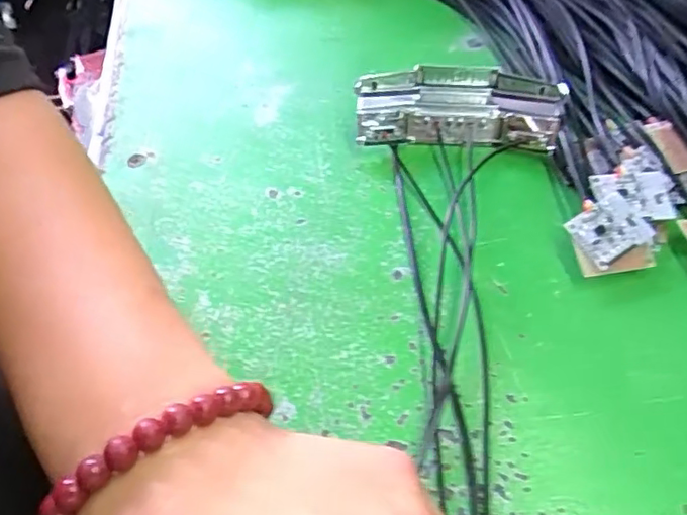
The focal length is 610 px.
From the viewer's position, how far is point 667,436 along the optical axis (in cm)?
22.3

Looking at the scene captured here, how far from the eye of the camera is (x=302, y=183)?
301 mm

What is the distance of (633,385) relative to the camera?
0.769 ft

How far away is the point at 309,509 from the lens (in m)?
0.15

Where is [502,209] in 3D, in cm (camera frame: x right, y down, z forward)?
(7.5, -2.3, 28.5)

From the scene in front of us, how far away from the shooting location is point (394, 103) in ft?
1.00

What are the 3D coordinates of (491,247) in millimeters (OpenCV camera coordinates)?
(66, -4, 272)

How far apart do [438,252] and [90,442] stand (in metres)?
0.16

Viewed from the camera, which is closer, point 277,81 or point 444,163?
point 444,163

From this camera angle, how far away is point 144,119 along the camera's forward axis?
337 mm

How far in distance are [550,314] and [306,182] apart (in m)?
0.13

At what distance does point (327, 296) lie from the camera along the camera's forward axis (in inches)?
10.38

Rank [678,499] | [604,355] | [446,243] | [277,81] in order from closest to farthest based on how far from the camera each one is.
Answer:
1. [678,499]
2. [604,355]
3. [446,243]
4. [277,81]

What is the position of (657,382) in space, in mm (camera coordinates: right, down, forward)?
(122, 48, 235)

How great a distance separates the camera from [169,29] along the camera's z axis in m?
0.39

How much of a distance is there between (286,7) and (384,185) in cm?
17.6

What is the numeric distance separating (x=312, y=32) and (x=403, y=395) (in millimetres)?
241

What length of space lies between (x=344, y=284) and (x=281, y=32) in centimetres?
19.3

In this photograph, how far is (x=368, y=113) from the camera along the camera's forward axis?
30.0 cm

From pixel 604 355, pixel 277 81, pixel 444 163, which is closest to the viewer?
pixel 604 355

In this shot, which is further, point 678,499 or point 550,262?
point 550,262

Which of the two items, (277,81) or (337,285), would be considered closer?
(337,285)

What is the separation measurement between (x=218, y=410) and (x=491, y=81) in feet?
0.73
